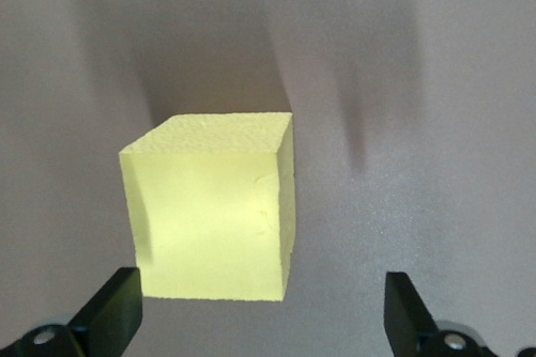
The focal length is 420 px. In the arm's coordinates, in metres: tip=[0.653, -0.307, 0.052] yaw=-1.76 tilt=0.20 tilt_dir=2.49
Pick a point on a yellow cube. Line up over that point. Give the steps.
Yellow cube: at (213, 208)
Where the gripper would land: (264, 292)
Gap right in the image ≈ -0.017 m
Gap up in the image ≈ 0.037 m
Image right, in the arm's axes = (cos(yaw), sin(yaw)) = (cos(-1.76), sin(-1.76)) = (-0.188, -0.982)
Image up, in the arm's axes = (-sin(yaw), cos(yaw)) = (0.982, -0.188)
Move = gap right × image right + gap up × image up = -0.017 × (-0.188, -0.982) + 0.037 × (0.982, -0.188) = (0.040, 0.010) m
Goal = tip + move = (0.653, -0.307) + (0.040, 0.010) = (0.693, -0.297) m
Length of the move = √(0.040² + 0.010²) = 0.041 m
Lined up before the move (within 0.02 m)? 0.041 ≥ 0.02, so no
